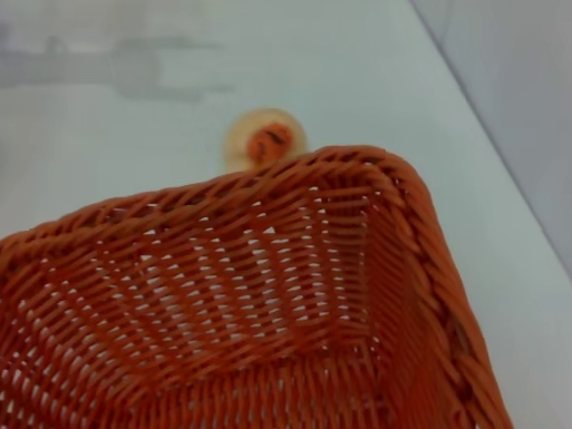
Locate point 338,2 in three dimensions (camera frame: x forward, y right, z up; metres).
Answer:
(0.669, 0.052, 0.210)

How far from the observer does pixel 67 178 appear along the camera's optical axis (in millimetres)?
452

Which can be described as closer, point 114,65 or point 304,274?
point 304,274

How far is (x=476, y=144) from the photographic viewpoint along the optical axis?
0.519 m

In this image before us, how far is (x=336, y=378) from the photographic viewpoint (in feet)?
1.168

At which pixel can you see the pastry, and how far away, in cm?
(264, 140), 40.9 cm

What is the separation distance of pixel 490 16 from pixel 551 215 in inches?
6.36

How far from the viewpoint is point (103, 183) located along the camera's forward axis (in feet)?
1.483

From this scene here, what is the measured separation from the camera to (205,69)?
1.841ft

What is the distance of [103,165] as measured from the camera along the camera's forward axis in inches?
18.29

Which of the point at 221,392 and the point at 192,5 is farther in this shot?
the point at 192,5

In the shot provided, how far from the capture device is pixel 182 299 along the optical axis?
1.077ft

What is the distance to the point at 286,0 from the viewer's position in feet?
2.167

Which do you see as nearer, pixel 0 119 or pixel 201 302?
pixel 201 302

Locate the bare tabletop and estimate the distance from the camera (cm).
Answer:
[126,12], 61.4 cm

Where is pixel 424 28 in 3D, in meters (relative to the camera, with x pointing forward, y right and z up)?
(0.639, 0.132, 0.177)

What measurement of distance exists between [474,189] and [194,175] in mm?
199

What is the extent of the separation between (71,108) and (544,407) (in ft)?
1.237

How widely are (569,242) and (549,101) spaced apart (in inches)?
3.61
